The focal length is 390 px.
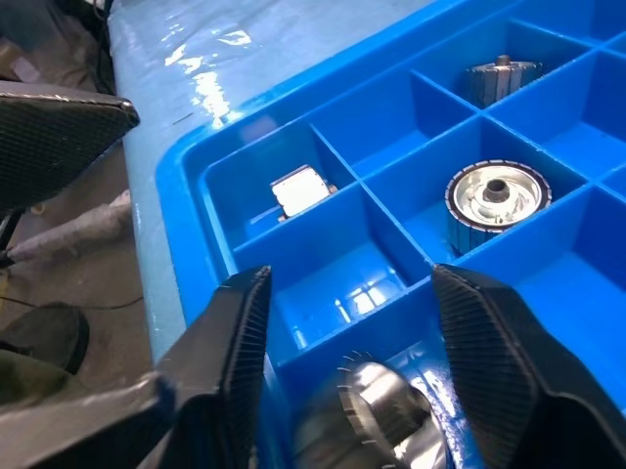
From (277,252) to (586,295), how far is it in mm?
116

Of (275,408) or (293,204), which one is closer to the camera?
(275,408)

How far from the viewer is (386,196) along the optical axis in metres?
0.17

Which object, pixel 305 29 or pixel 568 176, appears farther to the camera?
pixel 305 29

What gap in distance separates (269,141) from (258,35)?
22.9 cm

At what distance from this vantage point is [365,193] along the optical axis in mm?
155

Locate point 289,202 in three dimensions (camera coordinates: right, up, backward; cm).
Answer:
(-0.8, 1.4, -17.3)

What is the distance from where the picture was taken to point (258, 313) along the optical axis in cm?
8.6

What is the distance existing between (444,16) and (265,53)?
0.640 feet

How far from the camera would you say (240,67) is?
0.33 meters

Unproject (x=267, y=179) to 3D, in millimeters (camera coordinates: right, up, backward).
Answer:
(-19, 27, -190)

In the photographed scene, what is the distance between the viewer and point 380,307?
118 mm

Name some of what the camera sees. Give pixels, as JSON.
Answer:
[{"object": "roller", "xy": [367, 415]}]

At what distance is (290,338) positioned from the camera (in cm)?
16.1

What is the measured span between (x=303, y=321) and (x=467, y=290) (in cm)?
9.4

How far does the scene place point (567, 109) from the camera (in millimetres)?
173

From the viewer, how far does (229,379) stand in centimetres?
6.3
